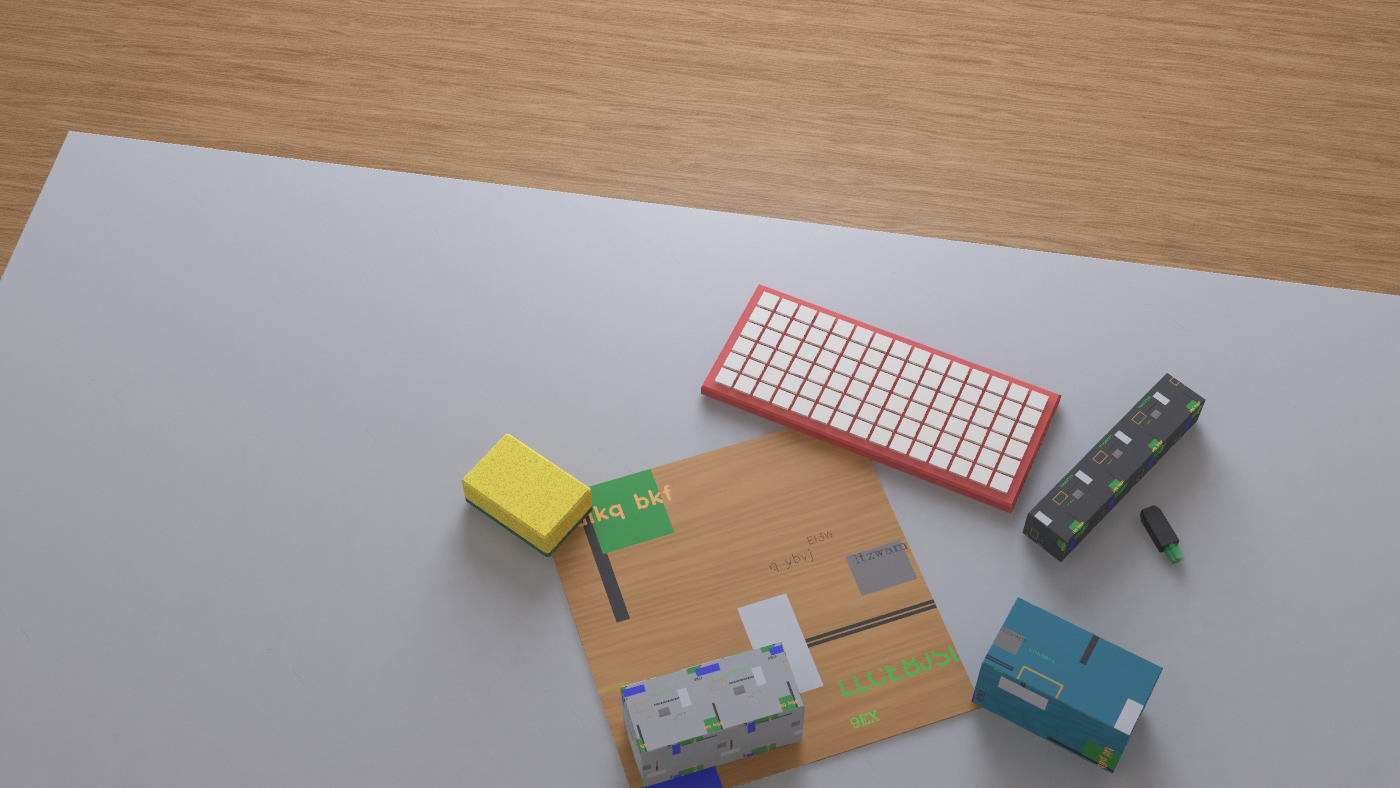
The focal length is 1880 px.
- Please compute the straight-line distance between the keyboard at <883, 397> and the box at <712, 713>.
- 0.37 m
- Identify whichever of the box at <712, 713> and the keyboard at <883, 397> lies farther from the camera.
- The keyboard
- Checking: how far is the point at <787, 333> from my camera right now?
- 1.74 m
- How far back from the lens is the point at <715, 205>?
- 2.95 m
- Need depth of the point at <519, 467> from the camera.
- 1.64 m
- What depth would a depth sensor at the camera report for the point at <1028, 464>?
- 1.66 m
- what is distance of the point at <1201, 260> to the camera
- 2.88 m
- In this picture, how far from the camera is the point at <1071, 707>?
- 1.47 m
